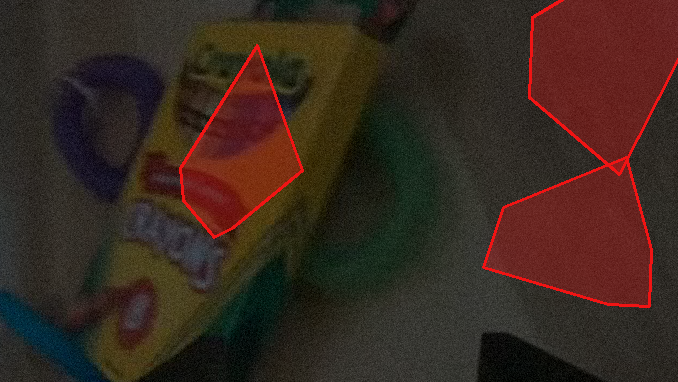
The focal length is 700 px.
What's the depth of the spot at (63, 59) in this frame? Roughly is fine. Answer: 0.26 m
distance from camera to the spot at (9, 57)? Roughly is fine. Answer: 0.29 m
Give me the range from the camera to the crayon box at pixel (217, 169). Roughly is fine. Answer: 0.17 m
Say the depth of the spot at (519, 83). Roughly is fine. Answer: 0.15 m
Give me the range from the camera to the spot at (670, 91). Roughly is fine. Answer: 0.14 m
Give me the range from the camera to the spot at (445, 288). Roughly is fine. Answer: 0.15 m
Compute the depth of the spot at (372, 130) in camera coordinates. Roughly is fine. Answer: 0.17 m
